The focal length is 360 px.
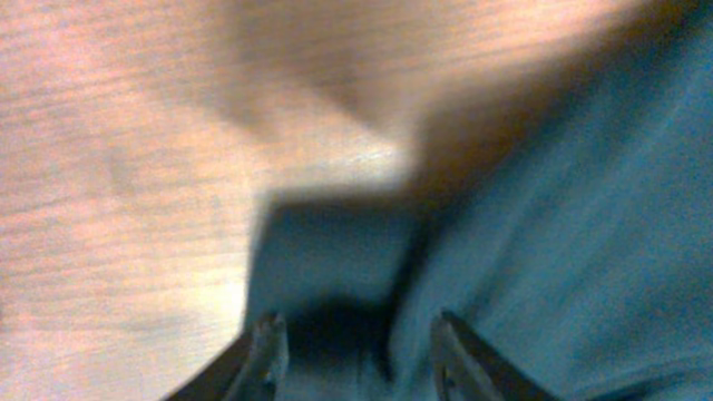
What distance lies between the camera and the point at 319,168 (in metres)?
0.153

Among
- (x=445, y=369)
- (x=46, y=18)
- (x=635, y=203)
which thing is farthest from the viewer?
(x=635, y=203)

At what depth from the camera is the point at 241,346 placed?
0.072 meters

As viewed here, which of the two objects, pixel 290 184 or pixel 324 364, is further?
pixel 324 364

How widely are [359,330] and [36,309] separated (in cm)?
15.0

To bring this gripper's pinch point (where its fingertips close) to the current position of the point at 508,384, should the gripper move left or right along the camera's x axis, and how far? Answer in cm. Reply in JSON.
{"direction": "right", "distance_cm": 2.6}

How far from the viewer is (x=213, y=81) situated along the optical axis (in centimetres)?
14.2

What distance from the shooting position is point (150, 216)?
0.156 m

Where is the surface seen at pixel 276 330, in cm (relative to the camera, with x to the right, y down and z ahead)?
(-2.1, 3.3, 9.2)

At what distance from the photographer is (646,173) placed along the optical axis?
154mm

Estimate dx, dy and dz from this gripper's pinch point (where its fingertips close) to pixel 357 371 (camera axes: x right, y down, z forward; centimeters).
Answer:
(0.0, 4.9, 8.0)

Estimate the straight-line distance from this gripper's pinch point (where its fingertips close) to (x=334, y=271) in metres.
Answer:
0.070

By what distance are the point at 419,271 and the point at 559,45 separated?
10.9 cm

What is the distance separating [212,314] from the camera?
0.170 m

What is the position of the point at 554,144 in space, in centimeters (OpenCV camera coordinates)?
(8.2, -2.4, 15.1)

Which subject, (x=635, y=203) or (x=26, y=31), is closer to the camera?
(x=26, y=31)

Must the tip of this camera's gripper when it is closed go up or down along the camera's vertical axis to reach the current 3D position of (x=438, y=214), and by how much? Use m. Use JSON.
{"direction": "up", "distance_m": 0.028}

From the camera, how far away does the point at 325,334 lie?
17.2 cm

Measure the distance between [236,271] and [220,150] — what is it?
0.055 meters

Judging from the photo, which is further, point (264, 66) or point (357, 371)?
point (357, 371)

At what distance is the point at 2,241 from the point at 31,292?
26 mm

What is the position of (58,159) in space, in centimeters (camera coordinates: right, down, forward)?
(-12.4, -1.7, 14.7)

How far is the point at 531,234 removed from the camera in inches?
6.21

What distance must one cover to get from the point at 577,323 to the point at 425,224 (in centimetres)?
9.1

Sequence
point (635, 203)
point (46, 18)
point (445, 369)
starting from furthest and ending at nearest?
point (635, 203)
point (46, 18)
point (445, 369)

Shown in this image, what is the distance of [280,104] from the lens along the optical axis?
145 mm
